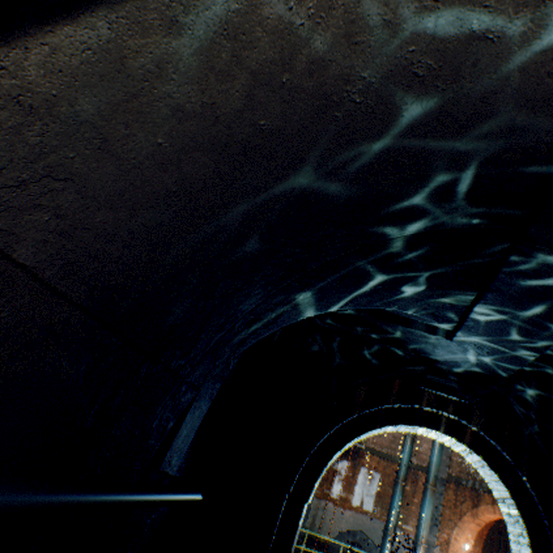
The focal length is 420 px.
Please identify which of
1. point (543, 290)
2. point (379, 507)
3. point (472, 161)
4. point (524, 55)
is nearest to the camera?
point (524, 55)

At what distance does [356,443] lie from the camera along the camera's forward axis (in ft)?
63.1

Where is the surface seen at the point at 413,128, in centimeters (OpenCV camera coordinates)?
(66, -72, 191)

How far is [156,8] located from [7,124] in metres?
0.47

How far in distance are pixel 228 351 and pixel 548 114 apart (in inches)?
91.1

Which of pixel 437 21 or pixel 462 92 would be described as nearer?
pixel 437 21

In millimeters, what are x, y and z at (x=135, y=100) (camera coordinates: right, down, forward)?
(-407, -523, 1243)

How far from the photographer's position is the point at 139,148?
4.49ft

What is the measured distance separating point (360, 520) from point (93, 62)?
849 inches

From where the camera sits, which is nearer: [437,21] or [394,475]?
[437,21]

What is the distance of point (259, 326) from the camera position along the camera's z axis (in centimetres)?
300

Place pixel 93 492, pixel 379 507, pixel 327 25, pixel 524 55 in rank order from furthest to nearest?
pixel 379 507, pixel 93 492, pixel 524 55, pixel 327 25

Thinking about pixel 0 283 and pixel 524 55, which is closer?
pixel 0 283

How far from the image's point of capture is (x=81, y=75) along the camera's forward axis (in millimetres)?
1104

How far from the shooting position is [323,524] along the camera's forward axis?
62.4 ft

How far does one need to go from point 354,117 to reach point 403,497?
2087 centimetres

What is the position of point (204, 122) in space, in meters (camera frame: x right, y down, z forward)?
(-0.24, -0.54, 1.45)

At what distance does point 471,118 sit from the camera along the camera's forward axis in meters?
1.88

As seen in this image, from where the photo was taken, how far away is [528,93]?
1.75 m

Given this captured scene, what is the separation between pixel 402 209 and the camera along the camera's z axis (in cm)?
251

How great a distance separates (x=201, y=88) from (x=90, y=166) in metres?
0.42

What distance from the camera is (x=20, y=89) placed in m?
1.04

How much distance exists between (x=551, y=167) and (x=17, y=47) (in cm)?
241
